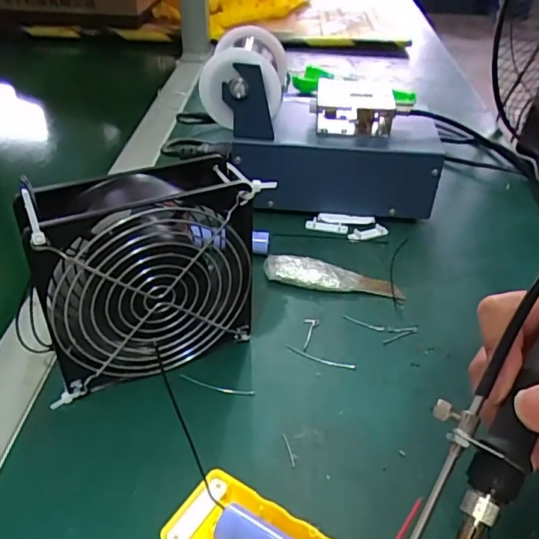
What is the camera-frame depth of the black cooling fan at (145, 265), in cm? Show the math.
Edge pixels: (20, 185), (276, 185)
Real size parallel to the image plane ≈ 15.2 cm
Size in the image = 276 - 20 = 256 px
Focal length ≈ 530 px
Distance from the camera = focal length * real size / size in the image = 530 * 15.2 / 256 = 31.5 cm
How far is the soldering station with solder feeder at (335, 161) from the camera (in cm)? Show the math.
Edge pixels: (198, 85), (430, 214)
Real size parallel to the image plane ≈ 24.3 cm
Size in the image = sqrt((430 - 198)^2 + (214 - 85)^2) = 265 px
Distance from the camera = focal length * real size / size in the image = 530 * 24.3 / 265 = 48.6 cm
